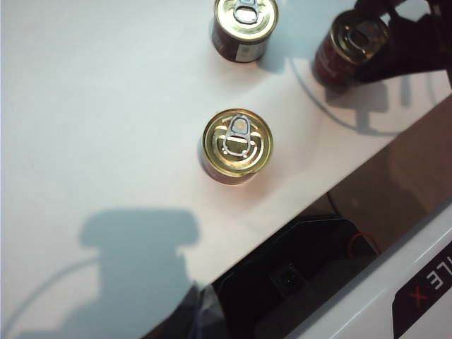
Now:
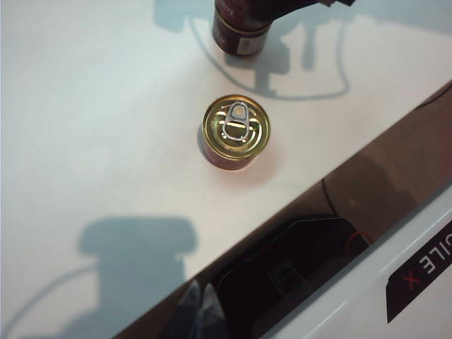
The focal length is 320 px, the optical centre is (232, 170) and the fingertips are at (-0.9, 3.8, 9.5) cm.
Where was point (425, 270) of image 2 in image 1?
[432, 285]
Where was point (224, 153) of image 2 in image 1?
[225, 169]
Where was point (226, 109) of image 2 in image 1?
[227, 123]
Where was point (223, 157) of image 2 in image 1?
[224, 173]
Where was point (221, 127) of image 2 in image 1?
[221, 142]
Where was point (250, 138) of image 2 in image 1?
[251, 153]
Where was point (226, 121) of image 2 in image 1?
[226, 136]
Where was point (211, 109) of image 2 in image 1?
[211, 123]
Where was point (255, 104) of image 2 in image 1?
[257, 118]
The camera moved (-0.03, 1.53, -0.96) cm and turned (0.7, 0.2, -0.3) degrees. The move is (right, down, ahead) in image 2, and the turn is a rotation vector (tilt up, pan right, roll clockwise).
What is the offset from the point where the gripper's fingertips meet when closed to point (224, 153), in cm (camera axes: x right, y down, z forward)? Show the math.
In image 1: (225, 169)
Lens distortion: small
With the camera's turn undone = (225, 169) rotated by (-0.7, -0.2, 0.3) degrees = (224, 173)
Parallax in y = 173 - 153 = 20 px
Pixels from centre = 173 - 170 = 3 px
Depth = (focal length × move down - pixels from centre × move ahead) / parallax = (320 × 1.53 - 3 × (-0.96)) / 20 = (489.6 - (-2.88)) / 20 = 492.48 / 20 = 24.6 cm
Right of the camera = (x - centre x) × depth / focal length = (224 - 232) × 24.6 / 320 = -0.6 cm
Down from the camera = (y - centre y) × depth / focal length = (153 - 170) × 24.6 / 320 = -1.3 cm
From the fingertips = (right, down, depth) - fingertips = (-0.6, -1.3, 24.6) - (-0.9, 3.8, 9.5) = (0.3, -5.1, 15.1) cm
Would the fingertips close on that exact spot? no
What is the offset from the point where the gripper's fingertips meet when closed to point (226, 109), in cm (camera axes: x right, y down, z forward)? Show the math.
In image 1: (227, 123)
Lens distortion: small
With the camera's turn undone = (227, 123) rotated by (-0.7, -0.2, 0.3) degrees = (226, 127)
Parallax in y = 127 - 109 = 18 px
Pixels from centre = 127 - 170 = -43 px
Depth = (focal length × move down - pixels from centre × move ahead) / parallax = (320 × 1.53 - (-43) × (-0.96)) / 18 = (489.6 - 41.28) / 18 = 448.32 / 18 = 24.9 cm
Right of the camera = (x - centre x) × depth / focal length = (226 - 232) × 24.9 / 320 = -0.5 cm
Down from the camera = (y - centre y) × depth / focal length = (109 - 170) × 24.9 / 320 = -4.7 cm
From the fingertips = (right, down, depth) - fingertips = (-0.5, -4.7, 24.9) - (-0.9, 3.8, 9.5) = (0.4, -8.5, 15.4) cm
Would the fingertips close on that exact spot? no
